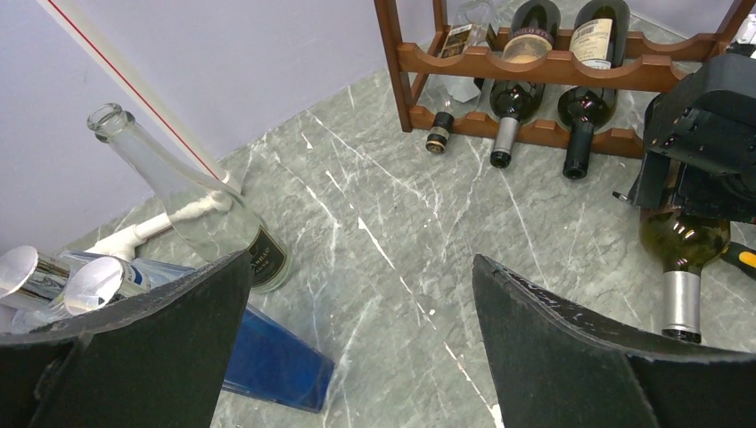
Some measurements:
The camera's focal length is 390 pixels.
Left/right direction to push the blue container seen at (279,372) to the rack seen at (652,75): right.
The way the blue container seen at (279,372) must go, vertically in the frame, to land at the rack seen at (652,75) is up.
